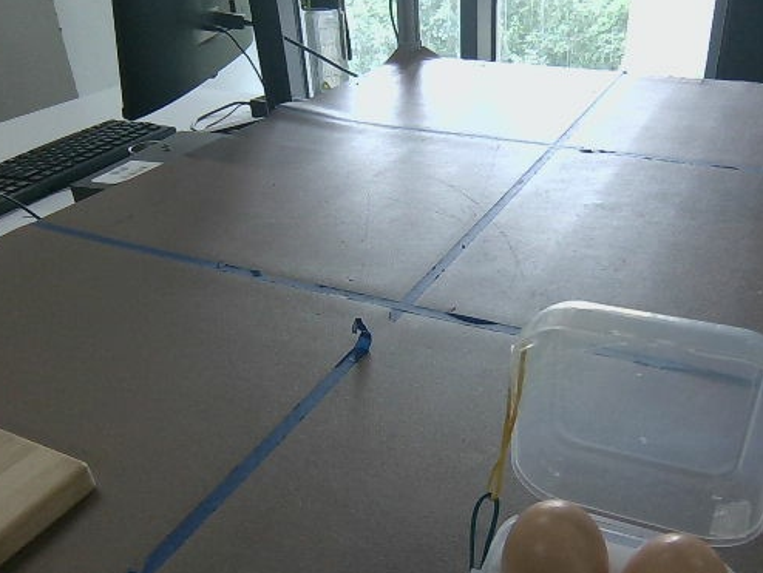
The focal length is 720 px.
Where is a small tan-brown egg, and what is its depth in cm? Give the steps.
Pixel: (556, 558)
Edge pixels: (503, 558), (609, 567)
Span in the image = sqrt((609 - 503)^2 + (567 - 558)^2) = 106 px
Actual span ≈ 4.1 cm
Depth = focal length * actual span / span in the image = 720 * 4.1 / 106 = 27.8 cm
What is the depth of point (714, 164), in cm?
79.9
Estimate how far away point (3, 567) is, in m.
0.34
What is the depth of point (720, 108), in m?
0.99
